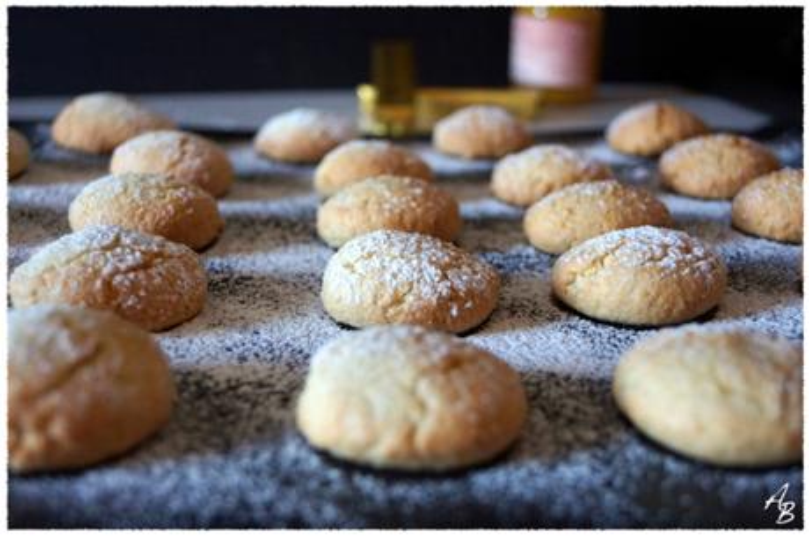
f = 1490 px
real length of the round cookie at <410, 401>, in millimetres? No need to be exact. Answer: 44 millimetres
